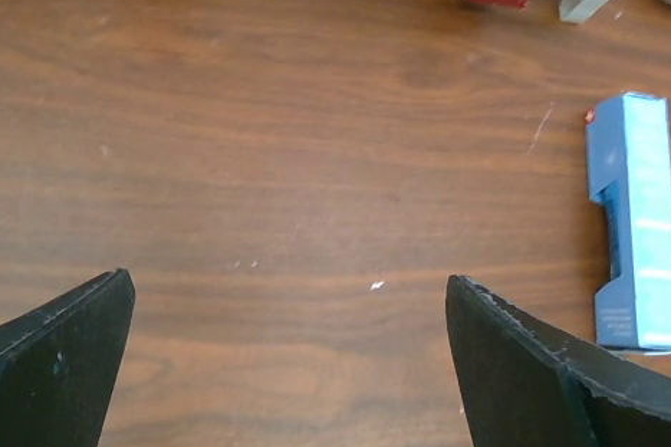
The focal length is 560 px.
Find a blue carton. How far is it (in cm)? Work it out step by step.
Location: (630, 160)
Endpoints: (625, 94), (641, 352)
Size in the image = sqrt((641 - 625)^2 + (352 - 94)^2) = 258 px
Physical size ≈ 16.0 cm
Depth = focal length * physical size / size in the image = 560 * 16.0 / 258 = 34.7 cm
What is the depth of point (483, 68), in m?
0.380
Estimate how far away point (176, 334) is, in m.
0.300
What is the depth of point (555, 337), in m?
0.100
